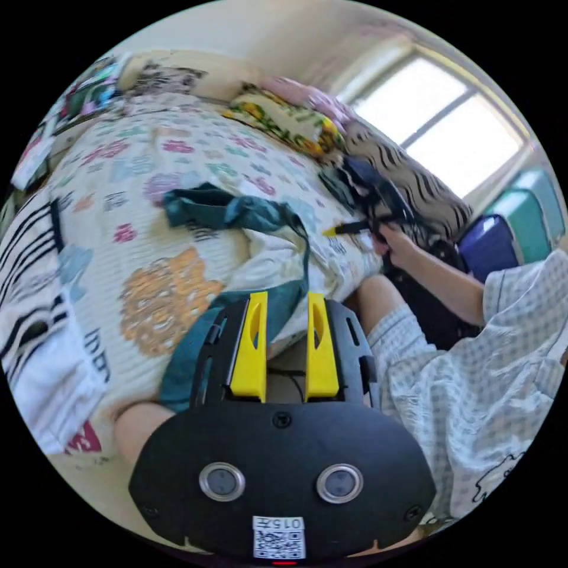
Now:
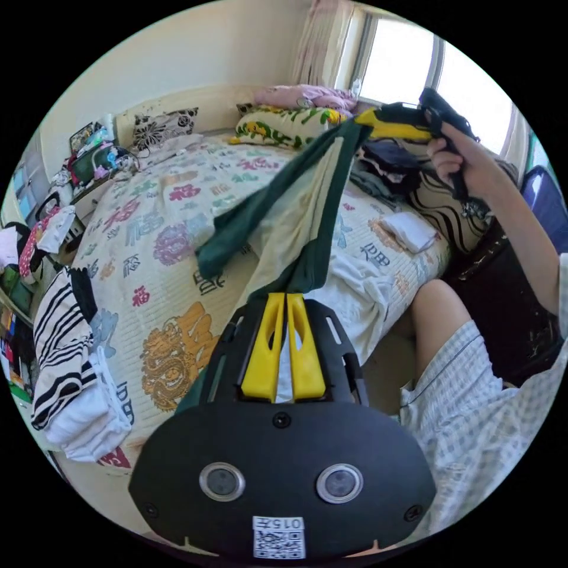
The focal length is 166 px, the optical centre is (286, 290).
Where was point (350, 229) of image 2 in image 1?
[320, 221]
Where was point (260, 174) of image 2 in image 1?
[250, 153]
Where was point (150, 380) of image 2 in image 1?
[132, 324]
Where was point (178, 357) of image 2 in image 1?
[167, 298]
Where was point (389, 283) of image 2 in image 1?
[346, 265]
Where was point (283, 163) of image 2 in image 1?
[271, 150]
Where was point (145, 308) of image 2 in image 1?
[129, 246]
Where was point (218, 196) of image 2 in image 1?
[212, 160]
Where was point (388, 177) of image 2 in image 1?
[356, 189]
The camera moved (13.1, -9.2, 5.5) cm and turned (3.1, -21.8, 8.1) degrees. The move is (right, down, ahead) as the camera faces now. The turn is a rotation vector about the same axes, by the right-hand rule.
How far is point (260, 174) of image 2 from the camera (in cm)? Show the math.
In image 1: (250, 153)
Lens distortion: too large to triangulate
Depth ≈ 78.0 cm
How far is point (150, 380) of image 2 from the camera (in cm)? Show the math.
In image 1: (132, 324)
Lens distortion: too large to triangulate
Depth ≈ 26.8 cm
